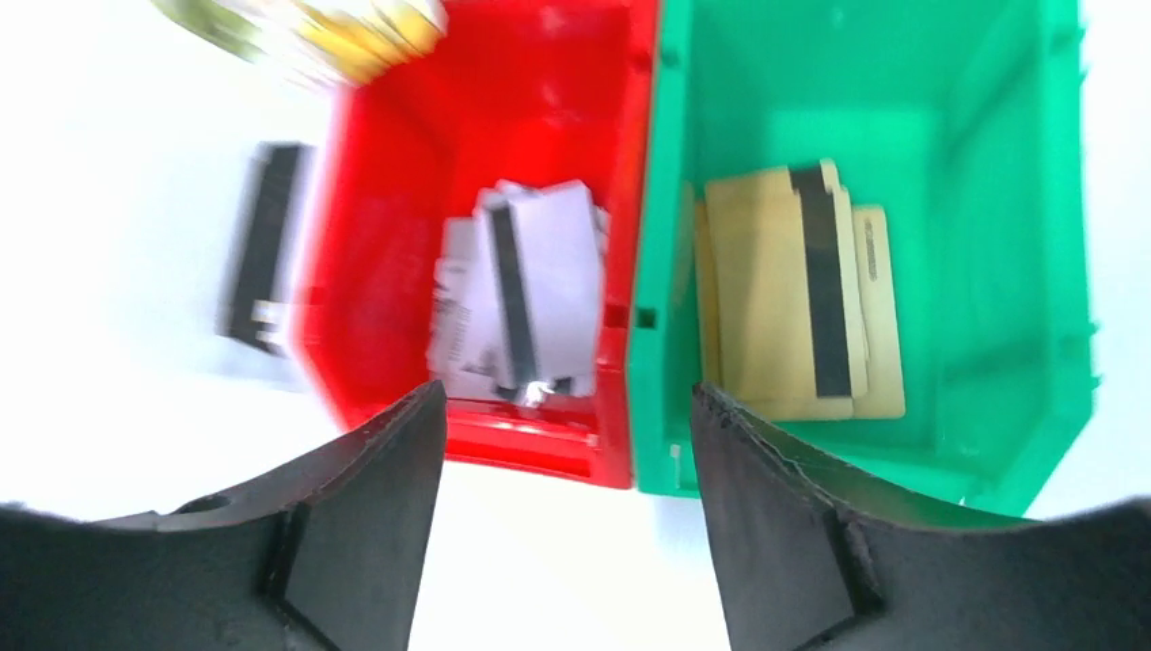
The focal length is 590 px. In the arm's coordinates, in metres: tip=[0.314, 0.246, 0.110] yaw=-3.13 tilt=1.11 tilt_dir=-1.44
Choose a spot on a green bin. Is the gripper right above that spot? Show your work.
Green bin: pixel (920, 91)
Where the gripper would land: (599, 406)
Error right in the image ≈ 0.123 m
Error up in the image ≈ 0.127 m
Image right, in the arm's axes = (cos(yaw), sin(yaw)) = (cos(-3.13), sin(-3.13)) = (-1.000, -0.012)
Image up, in the arm's axes = (-sin(yaw), cos(yaw)) = (0.012, -1.000)
Move = error right * image right + error up * image up = 0.123 * (-1.000, -0.012) + 0.127 * (0.012, -1.000) = (-0.121, -0.128) m
Target = tip + move = (0.314, 0.246) + (-0.121, -0.128) = (0.193, 0.118) m
Distance to move = sqrt((-0.121)^2 + (-0.128)^2) = 0.176 m
Lined up (within 0.02 m)? 0.176 >= 0.02, so no
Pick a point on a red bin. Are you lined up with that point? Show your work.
Red bin: pixel (521, 107)
Where the gripper would land: (599, 406)
Error right in the image ≈ -0.047 m
Error up in the image ≈ 0.150 m
Image right, in the arm's axes = (cos(yaw), sin(yaw)) = (cos(-3.13), sin(-3.13)) = (-1.000, -0.012)
Image up, in the arm's axes = (-sin(yaw), cos(yaw)) = (0.012, -1.000)
Move = error right * image right + error up * image up = -0.047 * (-1.000, -0.012) + 0.150 * (0.012, -1.000) = (0.049, -0.149) m
Target = tip + move = (0.314, 0.246) + (0.049, -0.149) = (0.363, 0.097) m
Distance to move = sqrt(0.049^2 + (-0.149)^2) = 0.157 m
Lined up (within 0.02 m)? 0.157 >= 0.02, so no
